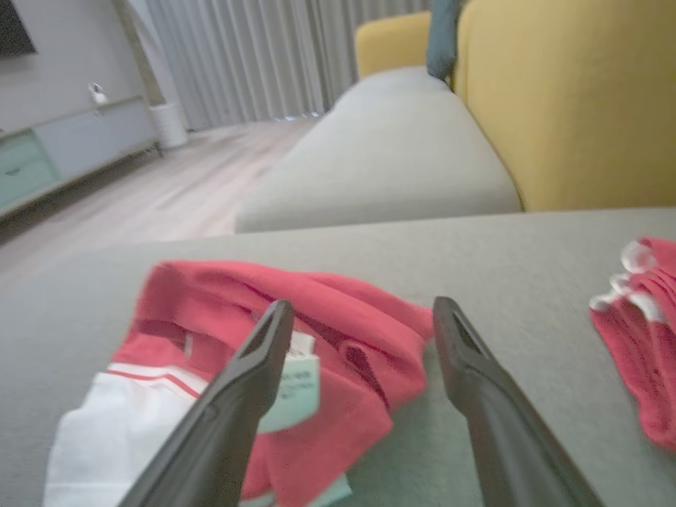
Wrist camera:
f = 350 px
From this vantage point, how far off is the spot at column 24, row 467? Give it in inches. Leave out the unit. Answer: 9.4
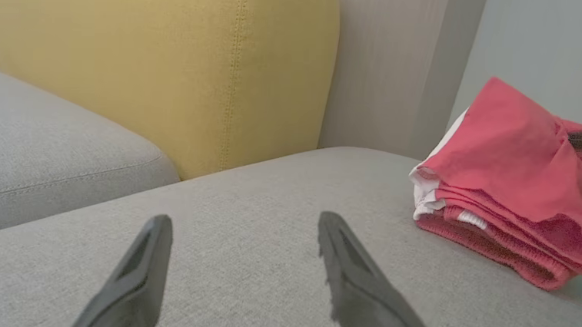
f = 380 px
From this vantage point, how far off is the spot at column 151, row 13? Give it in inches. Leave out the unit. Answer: 24.9
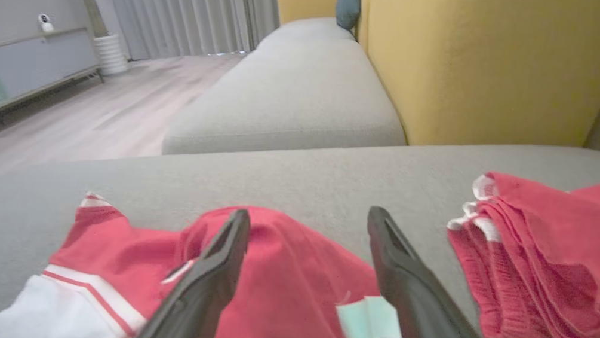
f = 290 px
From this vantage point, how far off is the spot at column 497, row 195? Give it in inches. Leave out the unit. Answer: 9.1
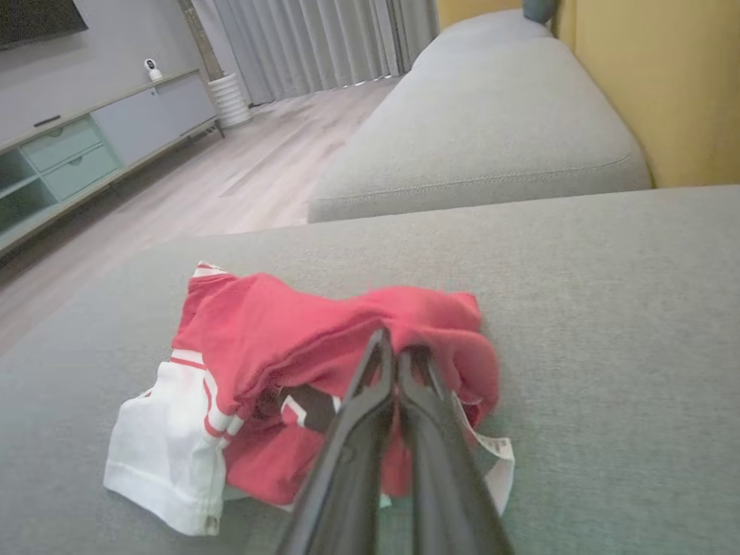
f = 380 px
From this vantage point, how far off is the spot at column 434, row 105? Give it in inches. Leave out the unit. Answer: 32.8
